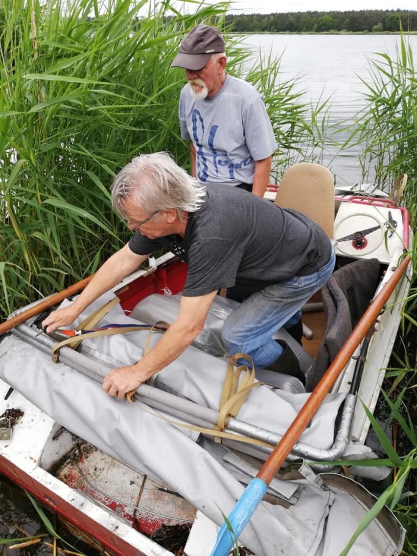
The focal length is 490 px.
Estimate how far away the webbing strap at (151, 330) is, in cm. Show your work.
Endpoints: (162, 321), (125, 398)
Actual span: about 35.5 cm
Span in the image = sqrt((162 - 125)^2 + (398 - 321)^2) = 85 px
Distance = focal length * actual span / span in the image = 490 * 35.5 / 85 = 204.6 cm
